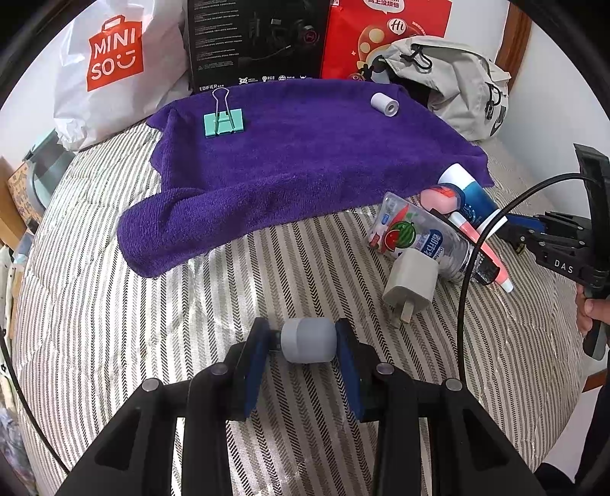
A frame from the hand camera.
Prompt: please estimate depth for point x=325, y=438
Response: About 97mm

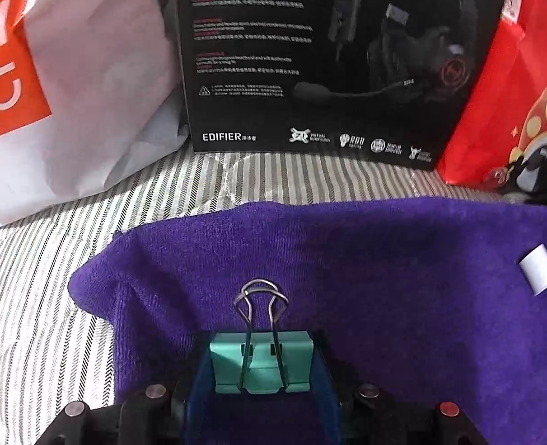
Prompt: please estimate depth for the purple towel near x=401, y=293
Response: About 139mm

